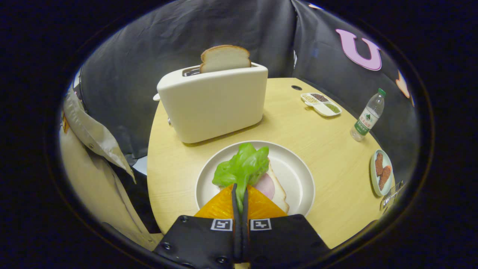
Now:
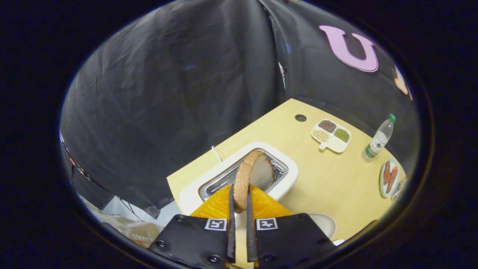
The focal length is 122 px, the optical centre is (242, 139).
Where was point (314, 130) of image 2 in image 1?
[304, 94]
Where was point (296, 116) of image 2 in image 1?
[293, 86]
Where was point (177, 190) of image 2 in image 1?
[163, 110]
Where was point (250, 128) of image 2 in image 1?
hidden
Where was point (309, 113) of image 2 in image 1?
[306, 87]
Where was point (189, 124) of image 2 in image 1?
hidden
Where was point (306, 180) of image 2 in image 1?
[282, 121]
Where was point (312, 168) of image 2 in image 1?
[291, 116]
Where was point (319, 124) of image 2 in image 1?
[312, 94]
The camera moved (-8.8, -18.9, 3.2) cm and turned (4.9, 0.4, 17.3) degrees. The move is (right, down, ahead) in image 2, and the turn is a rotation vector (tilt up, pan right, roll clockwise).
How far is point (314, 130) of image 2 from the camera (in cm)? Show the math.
In image 1: (304, 94)
Lens distortion: too large to triangulate
Estimated depth ~ 39.7 cm
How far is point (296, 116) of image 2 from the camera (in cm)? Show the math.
In image 1: (293, 86)
Lens distortion: too large to triangulate
Estimated depth ~ 48.7 cm
